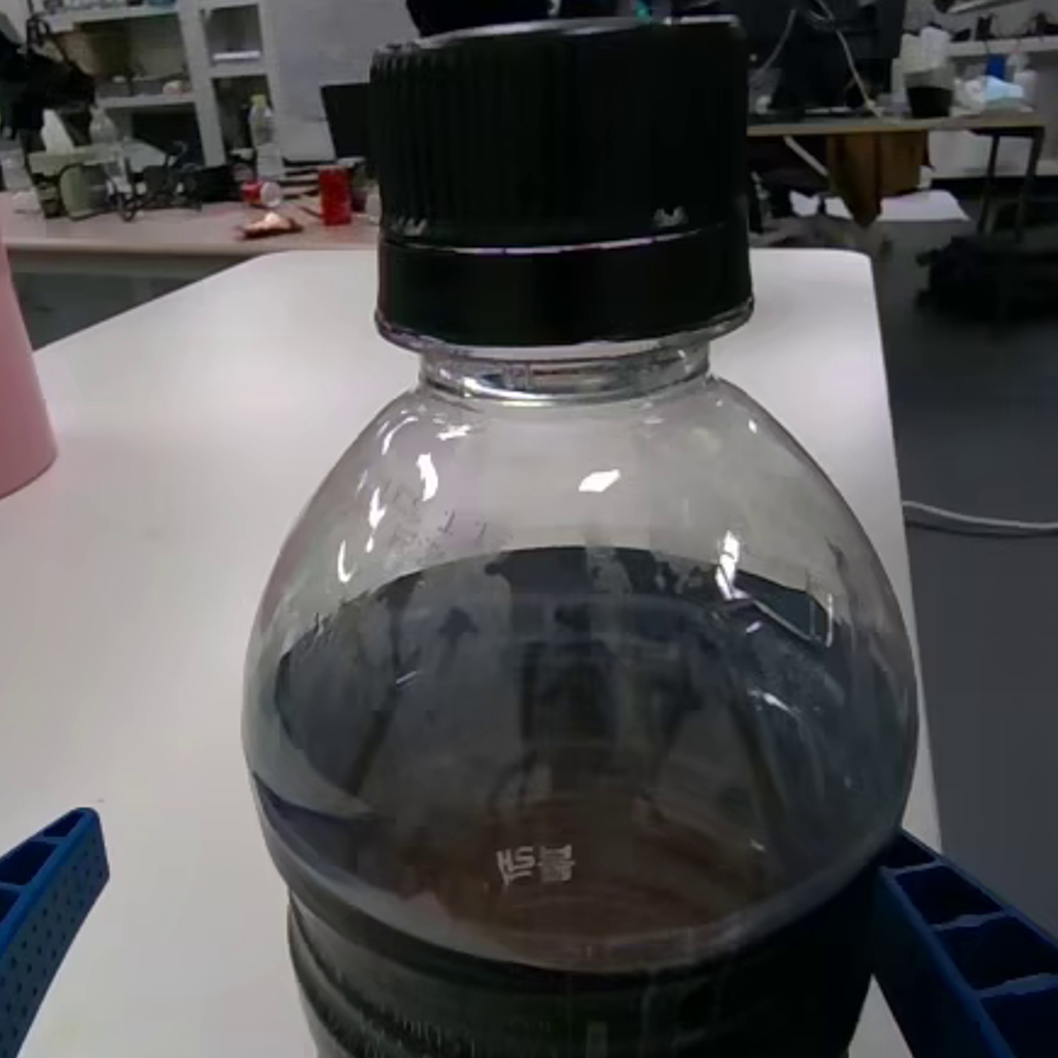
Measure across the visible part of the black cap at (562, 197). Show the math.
Real span ~ 2.5 cm
Edges: (555, 22), (569, 343)
Apparent span = sqrt((569 - 555)**2 + (343 - 22)**2) = 321 px
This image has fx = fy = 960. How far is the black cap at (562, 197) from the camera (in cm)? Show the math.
Distance from the camera = focal length * real span / apparent span = 960 * 2.5 / 321 = 7.5 cm
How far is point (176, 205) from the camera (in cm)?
220.1
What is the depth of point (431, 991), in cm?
8.5
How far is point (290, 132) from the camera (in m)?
6.288
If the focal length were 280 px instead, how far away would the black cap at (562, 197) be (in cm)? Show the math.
Distance from the camera = focal length * real span / apparent span = 280 * 2.5 / 321 = 2.2 cm
